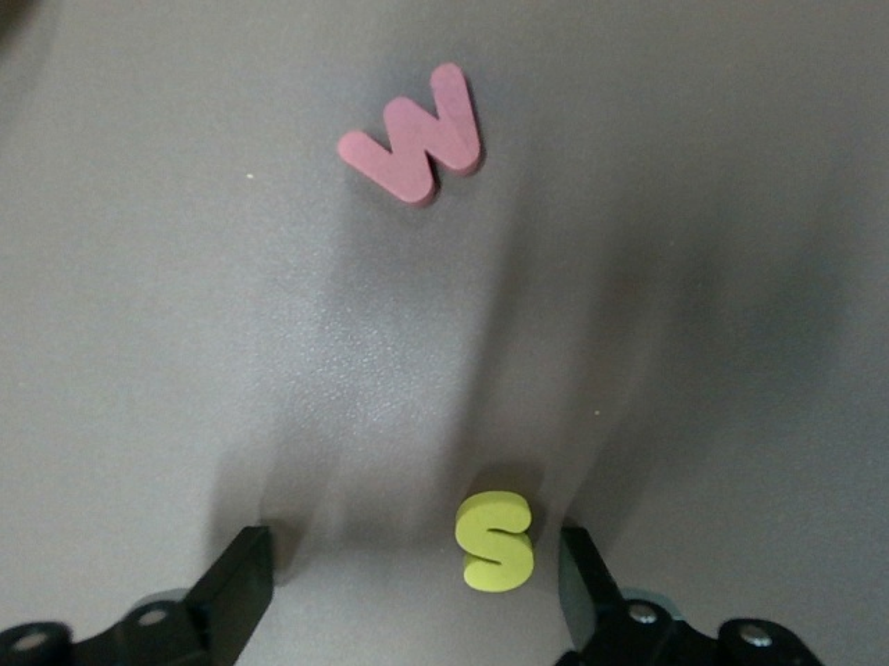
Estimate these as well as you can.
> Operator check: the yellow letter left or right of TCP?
right
